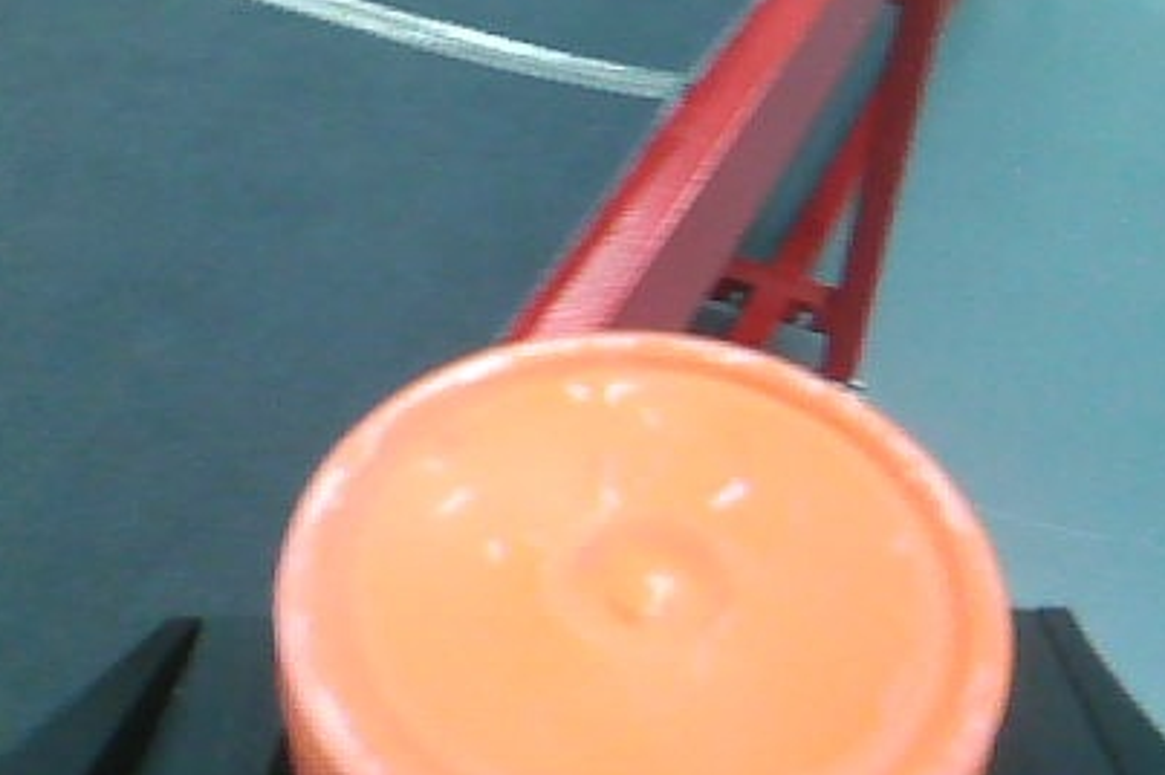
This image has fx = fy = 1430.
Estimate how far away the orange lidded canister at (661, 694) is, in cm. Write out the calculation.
True size ≈ 4.6 cm
Edge pixels: (278, 694), (1010, 694)
Size in pixels = 1010 - 278 = 732 px
Distance from the camera = focal length × true size / size in pixels = 1430 × 4.6 / 732 = 9.0 cm
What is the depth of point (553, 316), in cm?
59.0
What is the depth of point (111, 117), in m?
0.690
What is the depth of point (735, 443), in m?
0.105
